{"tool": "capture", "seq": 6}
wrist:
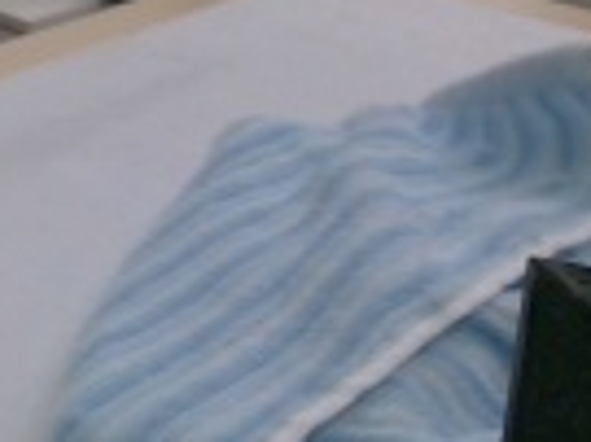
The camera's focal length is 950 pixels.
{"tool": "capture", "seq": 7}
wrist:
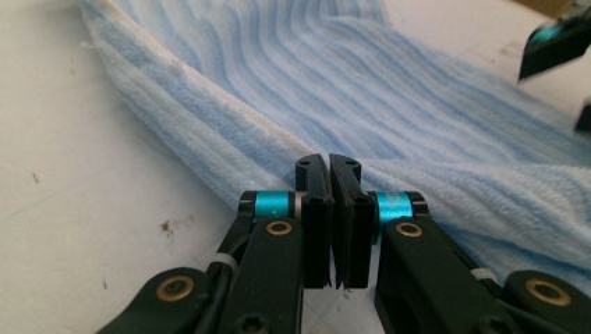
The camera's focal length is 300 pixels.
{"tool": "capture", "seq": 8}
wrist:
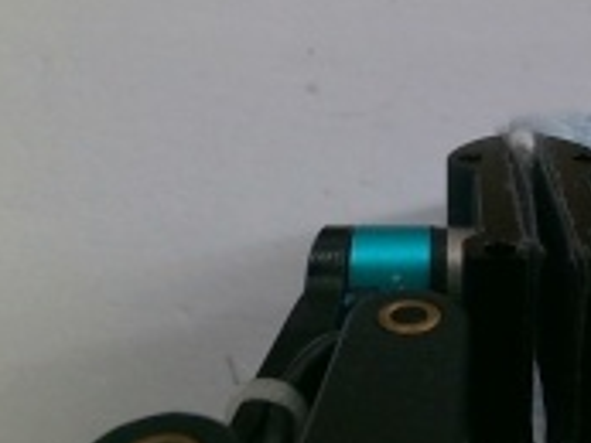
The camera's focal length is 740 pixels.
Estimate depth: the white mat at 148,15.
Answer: 17.5 cm
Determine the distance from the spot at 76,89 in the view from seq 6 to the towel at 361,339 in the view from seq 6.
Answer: 25.6 cm
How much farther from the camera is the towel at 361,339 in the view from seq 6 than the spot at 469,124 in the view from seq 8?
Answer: 5.8 cm
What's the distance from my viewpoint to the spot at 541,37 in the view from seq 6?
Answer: 56.9 cm
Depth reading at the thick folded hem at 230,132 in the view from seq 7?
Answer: 12.7 cm
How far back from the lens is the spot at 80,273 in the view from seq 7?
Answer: 10.3 cm
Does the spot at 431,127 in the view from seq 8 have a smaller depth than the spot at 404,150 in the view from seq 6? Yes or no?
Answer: Yes
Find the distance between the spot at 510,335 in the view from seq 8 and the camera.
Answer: 8.0 cm
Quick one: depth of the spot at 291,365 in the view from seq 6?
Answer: 23.4 cm
